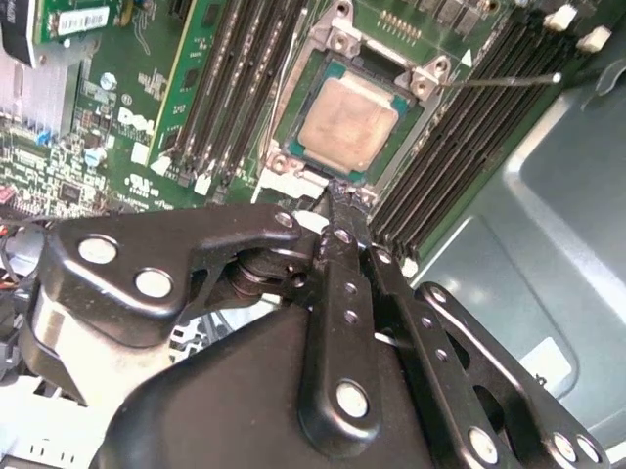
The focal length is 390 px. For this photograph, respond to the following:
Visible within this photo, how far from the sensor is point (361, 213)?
0.152 meters

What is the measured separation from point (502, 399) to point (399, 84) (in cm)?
15.4

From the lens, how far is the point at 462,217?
237 millimetres

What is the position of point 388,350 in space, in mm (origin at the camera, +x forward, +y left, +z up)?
(89, -18, -27)

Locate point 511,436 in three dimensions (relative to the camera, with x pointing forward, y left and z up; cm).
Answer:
(8.7, -4.5, -4.6)

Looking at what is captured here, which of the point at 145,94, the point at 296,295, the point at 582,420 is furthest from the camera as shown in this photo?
the point at 145,94

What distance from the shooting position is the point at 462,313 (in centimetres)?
11.5

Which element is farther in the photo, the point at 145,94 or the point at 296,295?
the point at 145,94

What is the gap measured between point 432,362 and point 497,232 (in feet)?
0.492

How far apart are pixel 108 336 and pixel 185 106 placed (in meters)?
0.153

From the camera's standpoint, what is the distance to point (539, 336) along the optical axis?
159 mm

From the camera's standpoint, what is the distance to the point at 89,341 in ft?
0.211

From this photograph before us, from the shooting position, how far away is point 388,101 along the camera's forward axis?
0.643 feet

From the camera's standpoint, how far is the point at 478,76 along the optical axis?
0.192 meters

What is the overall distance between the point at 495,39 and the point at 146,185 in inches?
8.05

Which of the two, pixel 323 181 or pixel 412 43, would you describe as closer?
pixel 412 43

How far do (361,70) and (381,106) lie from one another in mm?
20

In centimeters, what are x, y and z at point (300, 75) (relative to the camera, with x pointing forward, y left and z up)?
(19.5, 0.5, 7.9)

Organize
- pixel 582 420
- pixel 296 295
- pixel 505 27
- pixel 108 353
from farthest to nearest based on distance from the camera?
pixel 505 27
pixel 582 420
pixel 296 295
pixel 108 353

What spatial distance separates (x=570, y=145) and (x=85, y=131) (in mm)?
255

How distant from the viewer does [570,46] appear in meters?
0.176

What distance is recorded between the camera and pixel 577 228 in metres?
0.166
